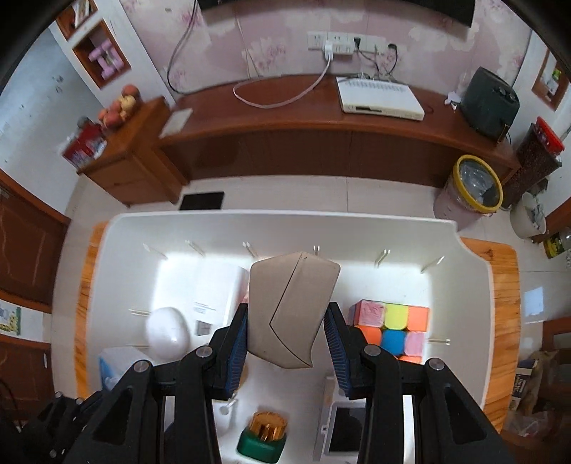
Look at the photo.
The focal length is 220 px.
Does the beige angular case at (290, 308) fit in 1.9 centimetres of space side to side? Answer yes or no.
No.
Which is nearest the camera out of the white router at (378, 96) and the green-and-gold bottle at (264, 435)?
The green-and-gold bottle.
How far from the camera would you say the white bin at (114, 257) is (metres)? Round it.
About 0.16 metres.
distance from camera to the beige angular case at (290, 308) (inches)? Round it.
About 4 inches.
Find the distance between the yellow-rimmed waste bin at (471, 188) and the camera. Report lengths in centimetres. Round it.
About 62 centimetres.
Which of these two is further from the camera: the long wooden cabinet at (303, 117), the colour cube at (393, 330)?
The long wooden cabinet.
